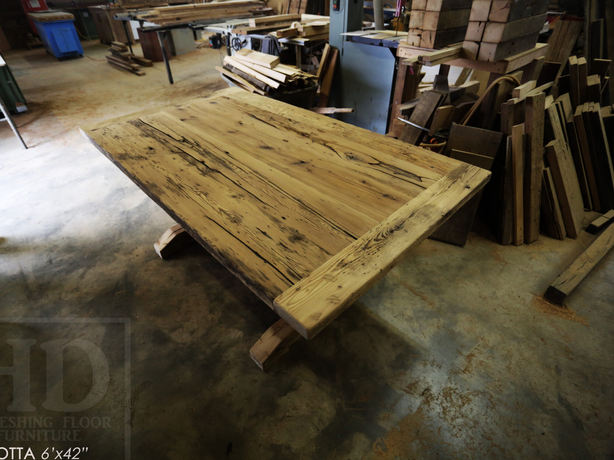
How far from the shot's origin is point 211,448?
4.77 ft

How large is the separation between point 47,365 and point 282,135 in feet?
5.85

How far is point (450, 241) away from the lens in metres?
2.51

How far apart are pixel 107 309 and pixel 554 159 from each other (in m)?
3.18

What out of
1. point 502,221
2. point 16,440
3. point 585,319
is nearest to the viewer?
point 16,440

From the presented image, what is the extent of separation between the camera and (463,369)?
1.74 m

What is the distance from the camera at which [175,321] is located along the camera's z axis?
1.99 m

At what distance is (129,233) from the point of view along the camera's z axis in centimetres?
268

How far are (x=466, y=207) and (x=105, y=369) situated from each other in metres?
2.42

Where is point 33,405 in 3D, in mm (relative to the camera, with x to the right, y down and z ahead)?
(-1334, 855, 1584)

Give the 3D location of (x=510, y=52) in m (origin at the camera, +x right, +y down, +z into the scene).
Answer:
(1.35, -1.19, 2.25)

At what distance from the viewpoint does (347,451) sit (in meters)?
1.44

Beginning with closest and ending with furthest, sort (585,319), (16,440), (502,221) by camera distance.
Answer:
(16,440), (585,319), (502,221)

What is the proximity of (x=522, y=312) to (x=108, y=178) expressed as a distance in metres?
3.75

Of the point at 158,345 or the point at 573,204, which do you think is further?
the point at 573,204

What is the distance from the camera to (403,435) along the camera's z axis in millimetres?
1493

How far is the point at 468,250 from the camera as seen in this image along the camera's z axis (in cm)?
246

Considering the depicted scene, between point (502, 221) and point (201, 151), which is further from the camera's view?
point (502, 221)

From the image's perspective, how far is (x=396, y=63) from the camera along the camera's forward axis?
3.18 meters

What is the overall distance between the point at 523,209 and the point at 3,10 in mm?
11996

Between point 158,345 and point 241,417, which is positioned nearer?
point 241,417

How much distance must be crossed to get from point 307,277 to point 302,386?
92 centimetres

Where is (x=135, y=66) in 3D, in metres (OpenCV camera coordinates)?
(-3.43, -3.27, 6.55)
